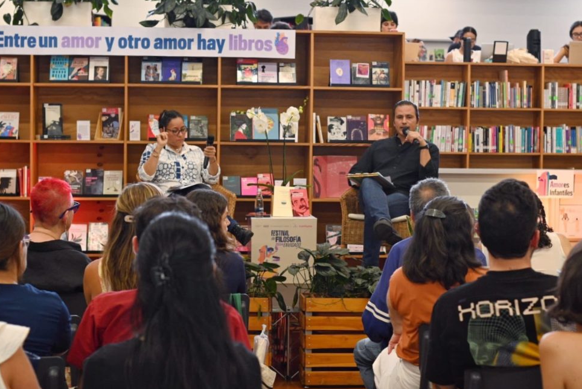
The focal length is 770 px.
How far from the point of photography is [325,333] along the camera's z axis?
432 centimetres

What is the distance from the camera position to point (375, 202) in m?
5.38

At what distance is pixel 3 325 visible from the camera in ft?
4.99

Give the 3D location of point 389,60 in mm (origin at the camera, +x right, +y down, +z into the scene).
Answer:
(868, -1176, 6807)

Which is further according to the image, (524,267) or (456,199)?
(456,199)

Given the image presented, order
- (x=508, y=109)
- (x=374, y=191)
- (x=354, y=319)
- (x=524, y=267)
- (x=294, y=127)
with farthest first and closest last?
1. (x=508, y=109)
2. (x=294, y=127)
3. (x=374, y=191)
4. (x=354, y=319)
5. (x=524, y=267)

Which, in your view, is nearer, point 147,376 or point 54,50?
point 147,376

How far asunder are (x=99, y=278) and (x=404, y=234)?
3317 millimetres

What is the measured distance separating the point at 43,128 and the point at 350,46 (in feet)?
8.94

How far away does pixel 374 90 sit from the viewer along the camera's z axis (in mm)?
6721

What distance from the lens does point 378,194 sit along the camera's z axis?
5428 mm

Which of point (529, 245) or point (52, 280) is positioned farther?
point (52, 280)

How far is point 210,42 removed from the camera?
245 inches

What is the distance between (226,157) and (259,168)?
305mm

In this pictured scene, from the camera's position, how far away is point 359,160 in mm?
6057

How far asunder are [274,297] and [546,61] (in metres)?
4.77

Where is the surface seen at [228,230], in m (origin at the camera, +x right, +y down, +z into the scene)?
(-0.42, 0.24, 5.24)

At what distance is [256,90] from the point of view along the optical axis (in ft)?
22.1

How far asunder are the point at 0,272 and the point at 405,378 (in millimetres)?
1310

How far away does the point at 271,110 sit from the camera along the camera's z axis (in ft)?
21.9

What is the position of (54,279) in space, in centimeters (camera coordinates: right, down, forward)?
(-89, 32, 292)

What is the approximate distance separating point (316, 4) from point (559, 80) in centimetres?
289

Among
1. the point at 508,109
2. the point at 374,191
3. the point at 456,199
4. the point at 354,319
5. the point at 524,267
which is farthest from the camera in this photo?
the point at 508,109
